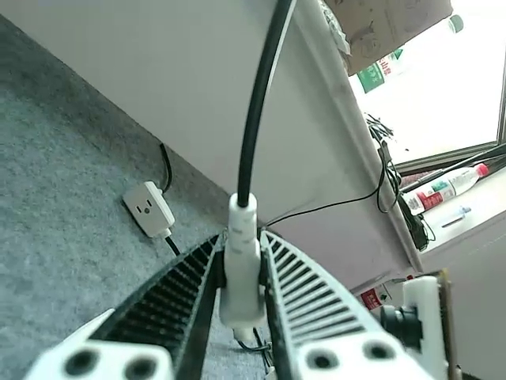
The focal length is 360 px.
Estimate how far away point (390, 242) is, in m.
0.99
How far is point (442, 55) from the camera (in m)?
1.19
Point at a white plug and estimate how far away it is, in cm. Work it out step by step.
Location: (148, 207)
Edge pixels: (136, 186), (168, 236)
Size in the image = √((168 − 136)² + (236 − 186)²) = 59 px
Actual size ≈ 6.1 cm
Distance from the camera = focal length × actual size / size in the image = 360 × 6.1 / 59 = 37.2 cm
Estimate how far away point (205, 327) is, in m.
0.10
